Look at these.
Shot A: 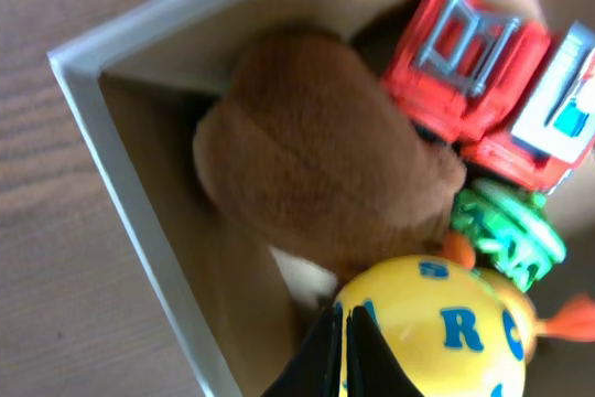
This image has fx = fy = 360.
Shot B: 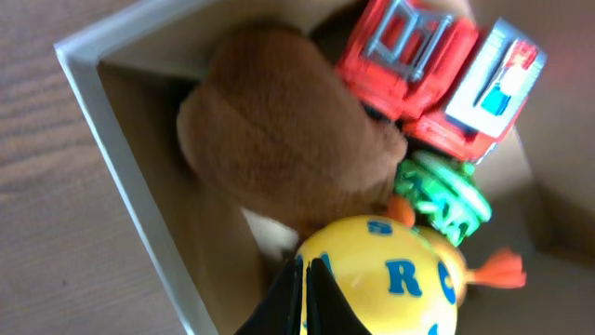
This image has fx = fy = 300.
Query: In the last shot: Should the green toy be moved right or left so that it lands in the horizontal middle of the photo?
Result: Left
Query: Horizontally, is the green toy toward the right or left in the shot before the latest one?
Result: Right
